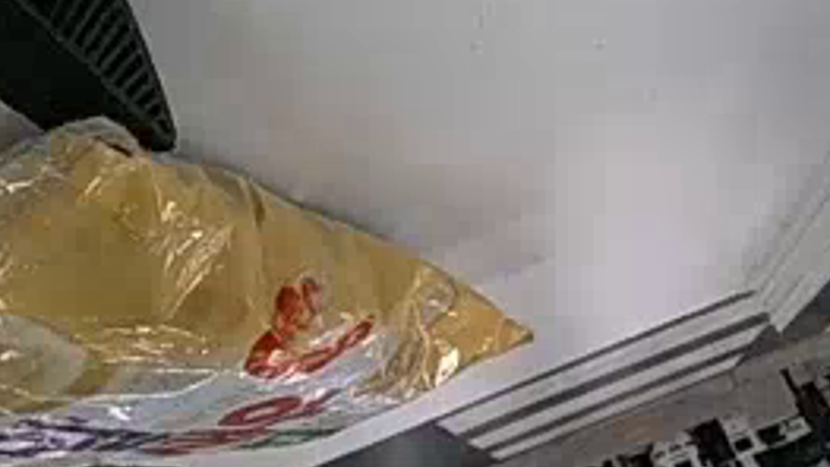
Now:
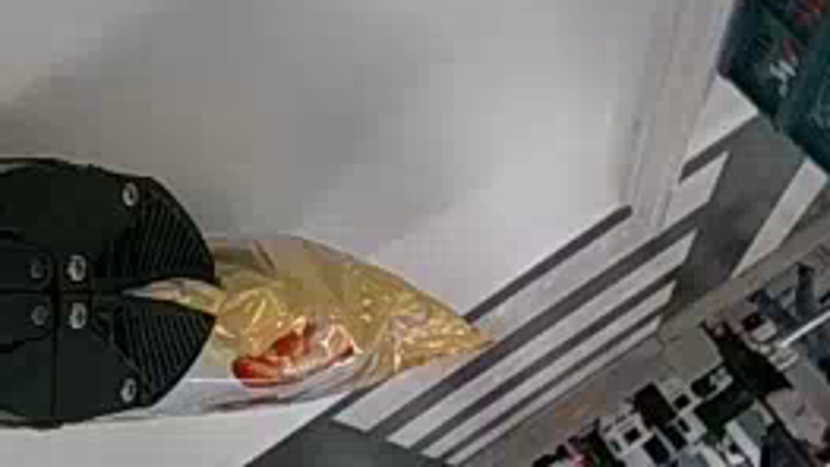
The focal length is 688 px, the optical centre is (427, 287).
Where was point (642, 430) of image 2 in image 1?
[695, 464]
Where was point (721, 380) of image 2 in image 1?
[791, 431]
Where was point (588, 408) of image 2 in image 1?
[644, 431]
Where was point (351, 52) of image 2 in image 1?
[502, 138]
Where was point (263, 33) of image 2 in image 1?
[411, 116]
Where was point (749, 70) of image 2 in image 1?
out of view
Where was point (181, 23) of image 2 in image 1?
[325, 103]
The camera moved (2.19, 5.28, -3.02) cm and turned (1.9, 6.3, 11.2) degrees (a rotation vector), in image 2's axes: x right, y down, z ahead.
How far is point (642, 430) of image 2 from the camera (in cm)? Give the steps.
Match in image 1: (695, 464)
Lens distortion: small
Without the rotation = (695, 464) rotated by (-1.9, -6.3, -11.2) degrees = (643, 434)
Parallax in y = 434 - 430 = 4 px, too small to triangulate
Estimated depth ≈ 881.1 cm
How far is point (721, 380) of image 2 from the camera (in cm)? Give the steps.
Match in image 1: (791, 431)
Lens distortion: small
Without the rotation = (791, 431) rotated by (-1.9, -6.3, -11.2) degrees = (723, 384)
Parallax in y = 384 - 380 = 4 px, too small to triangulate
Estimated depth ≈ 862.4 cm
